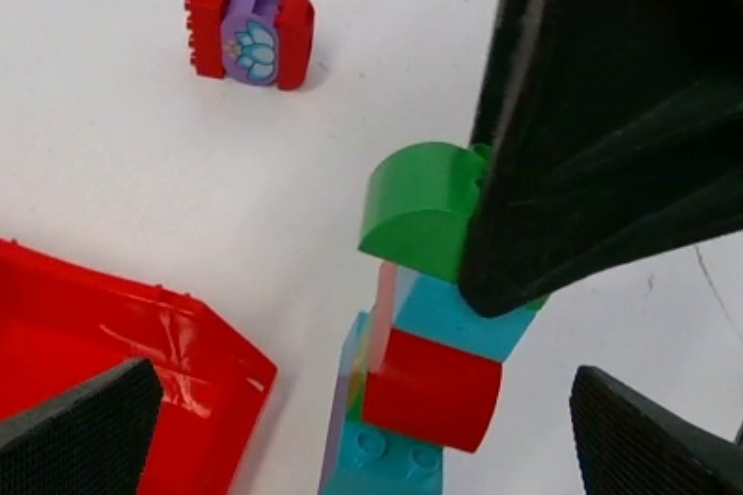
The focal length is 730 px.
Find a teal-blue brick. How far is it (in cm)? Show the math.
Pixel: (432, 311)
Endpoints: (394, 296), (520, 338)
Size in pixels = sqrt((520 - 394)**2 + (338 - 296)**2) = 133 px
Physical size ~ 3.2 cm
Distance from the camera = focal length * physical size / size in pixels = 730 * 3.2 / 133 = 17.6 cm
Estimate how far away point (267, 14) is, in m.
0.469
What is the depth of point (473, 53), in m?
0.562
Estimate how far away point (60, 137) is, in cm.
47.0
